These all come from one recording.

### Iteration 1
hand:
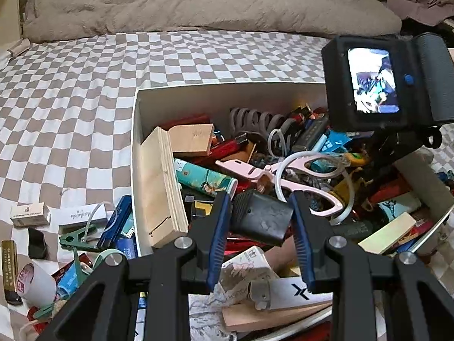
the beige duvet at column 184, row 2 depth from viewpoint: 30.2 inches.
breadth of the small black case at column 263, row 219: 1.1 inches.

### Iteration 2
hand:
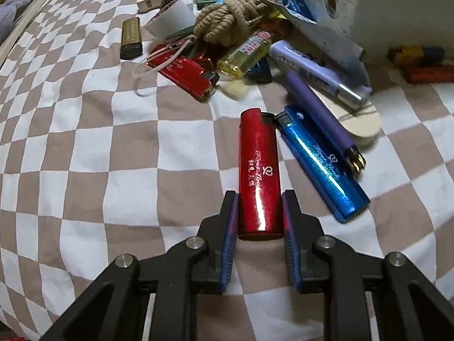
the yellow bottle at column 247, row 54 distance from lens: 6.4 inches.
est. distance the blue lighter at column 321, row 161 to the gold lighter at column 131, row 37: 8.5 inches.

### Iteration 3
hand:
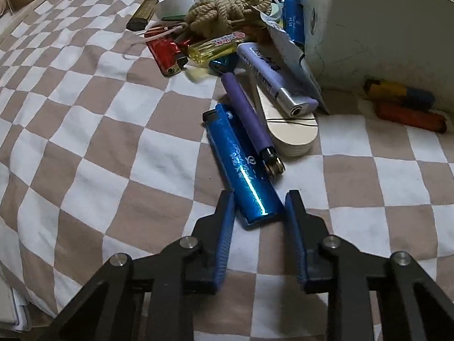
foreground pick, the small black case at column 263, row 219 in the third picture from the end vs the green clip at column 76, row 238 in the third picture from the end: The small black case.
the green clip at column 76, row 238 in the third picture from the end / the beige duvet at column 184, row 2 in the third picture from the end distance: 34.1 inches.
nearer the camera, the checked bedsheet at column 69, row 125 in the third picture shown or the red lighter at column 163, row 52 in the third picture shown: The checked bedsheet.
